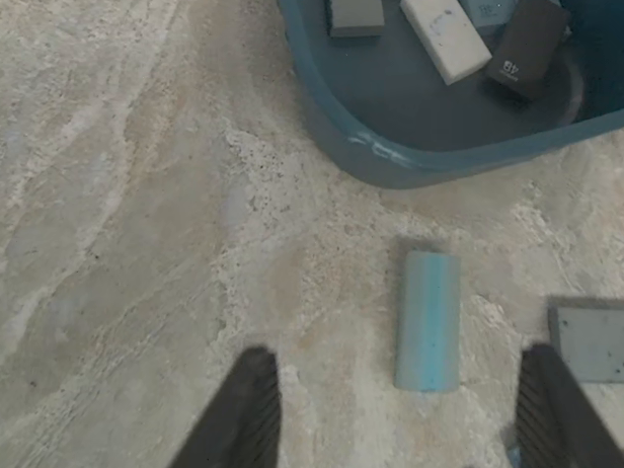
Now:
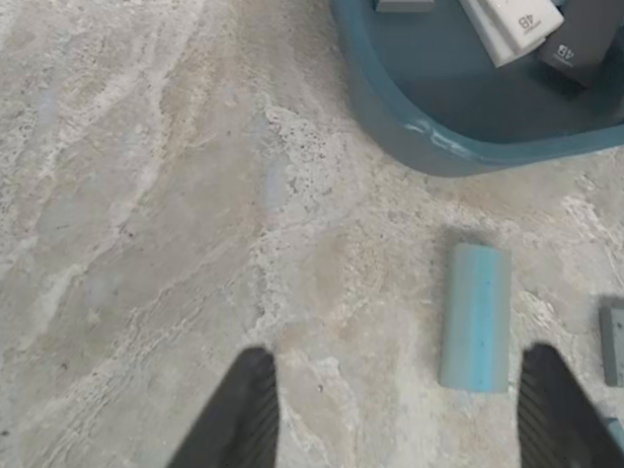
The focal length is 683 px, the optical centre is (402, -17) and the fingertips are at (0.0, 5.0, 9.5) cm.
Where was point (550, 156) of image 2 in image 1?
[496, 165]
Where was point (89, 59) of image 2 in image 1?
[56, 92]
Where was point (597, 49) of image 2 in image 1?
[540, 63]
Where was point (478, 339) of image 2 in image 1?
[430, 342]
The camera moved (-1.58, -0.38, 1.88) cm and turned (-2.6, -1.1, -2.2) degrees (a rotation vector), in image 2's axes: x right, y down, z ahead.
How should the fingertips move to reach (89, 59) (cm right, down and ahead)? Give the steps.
Same point in image 1: (56, 92)
Lens distortion: small
With the camera's turn undone = (56, 92) rotated by (2.6, 1.1, 2.2) degrees = (71, 47)
Disparity in x = 71 − 89 = -18 px
Pixels from centre = 71 − 402 = -331 px
Depth = (focal length × move right − pixels from centre × move ahead) ÷ disparity = (683 × (-1.58) − (-331) × 1.88) ÷ (-18) = (-1079.14 − (-622.28)) ÷ (-18) = -456.86 ÷ (-18) = 25.4 cm
Right of the camera ≈ -11.6 cm
Down from the camera ≈ 2.6 cm
From the fingertips = (right, down, depth) − fingertips = (-11.6, 2.6, 25.4) − (0.0, 5.0, 9.5) = (-11.6, -2.4, 15.9) cm
Would the fingertips close on that exact spot? no
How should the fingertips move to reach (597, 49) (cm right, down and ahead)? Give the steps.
Same point in image 1: (540, 63)
Lens distortion: small
With the camera's turn undone = (540, 63) rotated by (2.6, 1.1, 2.2) degrees = (550, 37)
Disparity in x = 550 − 597 = -47 px
Pixels from centre = 550 − 402 = 148 px
Depth = (focal length × move right − pixels from centre × move ahead) ÷ disparity = (683 × (-1.58) − 148 × 1.88) ÷ (-47) = (-1079.14 − 278.24) ÷ (-47) = -1357.38 ÷ (-47) = 28.9 cm
Right of the camera ≈ 8.2 cm
Down from the camera ≈ 2.6 cm
From the fingertips = (right, down, depth) − fingertips = (8.2, 2.6, 28.9) − (0.0, 5.0, 9.5) = (8.2, -2.4, 19.4) cm
Would the fingertips close on that exact spot? no
